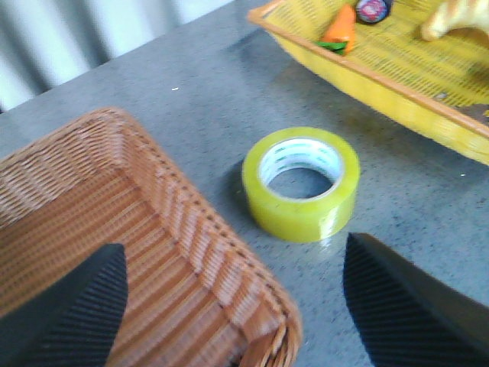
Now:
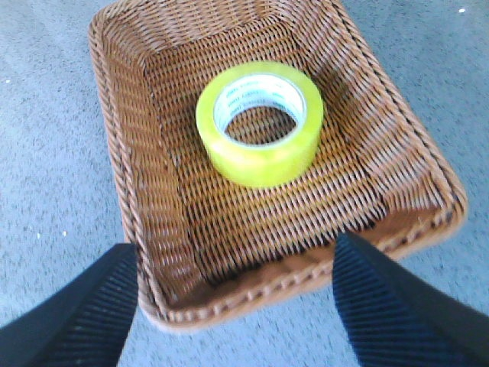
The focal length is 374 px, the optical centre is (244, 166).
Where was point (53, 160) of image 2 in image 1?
out of view
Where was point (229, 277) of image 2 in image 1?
out of view
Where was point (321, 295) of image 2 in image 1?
out of view
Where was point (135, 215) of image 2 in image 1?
out of view
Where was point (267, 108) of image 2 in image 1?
hidden
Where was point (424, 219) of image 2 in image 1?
[262, 352]
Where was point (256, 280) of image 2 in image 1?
out of view
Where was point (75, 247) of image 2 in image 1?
out of view
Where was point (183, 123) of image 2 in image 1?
hidden
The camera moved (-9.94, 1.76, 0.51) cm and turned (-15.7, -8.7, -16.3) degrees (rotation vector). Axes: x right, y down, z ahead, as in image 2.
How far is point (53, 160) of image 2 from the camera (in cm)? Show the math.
Same point in image 1: out of view, so can't triangulate
Estimated depth ~ 39.5 cm
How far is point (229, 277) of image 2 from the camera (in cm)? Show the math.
Same point in image 1: out of view, so can't triangulate
Estimated depth ~ 31.0 cm
